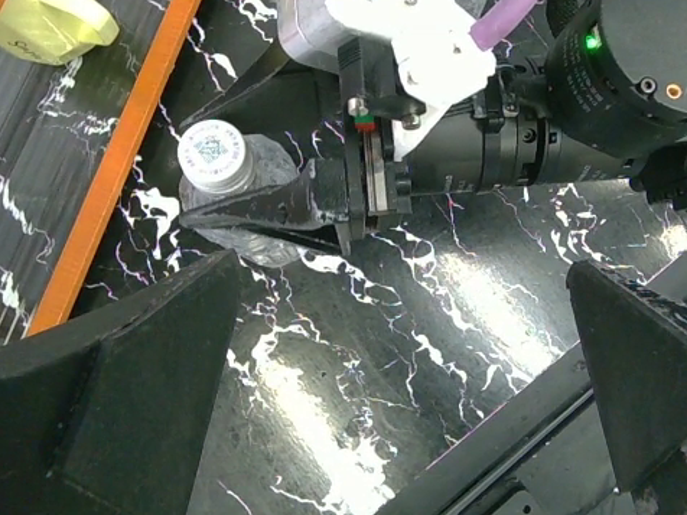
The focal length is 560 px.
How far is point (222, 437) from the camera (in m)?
0.42
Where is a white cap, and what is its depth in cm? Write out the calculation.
Pixel: (215, 160)
Edges: (178, 156), (250, 156)
Size in pixels = 250 - 178 = 72 px
True size ~ 3.1 cm
Distance from the camera = focal length * true size / size in pixels = 560 * 3.1 / 72 = 24.1 cm
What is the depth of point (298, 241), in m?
0.27
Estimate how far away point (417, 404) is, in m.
0.44
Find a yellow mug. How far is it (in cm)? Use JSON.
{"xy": [52, 20], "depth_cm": 37.0}
